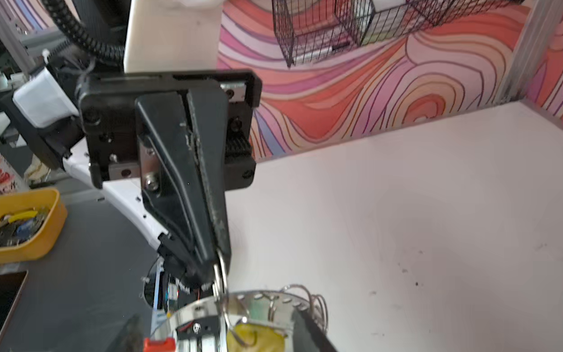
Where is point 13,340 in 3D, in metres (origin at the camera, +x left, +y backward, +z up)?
(0.488, -0.478, -0.286)

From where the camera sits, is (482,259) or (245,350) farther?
(482,259)

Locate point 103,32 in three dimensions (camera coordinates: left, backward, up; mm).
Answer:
(110, -165, 84)

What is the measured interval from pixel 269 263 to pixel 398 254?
0.708ft

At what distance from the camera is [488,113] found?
2.631 feet

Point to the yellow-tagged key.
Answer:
[254,350]

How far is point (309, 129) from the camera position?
80.3 cm

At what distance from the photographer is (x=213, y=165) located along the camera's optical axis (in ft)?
0.409

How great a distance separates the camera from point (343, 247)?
0.588 m

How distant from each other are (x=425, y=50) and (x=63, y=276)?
901mm

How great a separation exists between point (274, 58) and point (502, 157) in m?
0.482

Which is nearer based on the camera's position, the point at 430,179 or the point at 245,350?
the point at 245,350

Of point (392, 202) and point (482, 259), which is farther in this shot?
point (392, 202)

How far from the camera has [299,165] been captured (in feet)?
2.408

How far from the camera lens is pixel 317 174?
710 millimetres

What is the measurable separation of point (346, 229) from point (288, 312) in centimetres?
50.9

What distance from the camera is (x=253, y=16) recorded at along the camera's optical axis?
1.891ft

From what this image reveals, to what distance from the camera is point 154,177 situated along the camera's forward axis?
15.4 cm
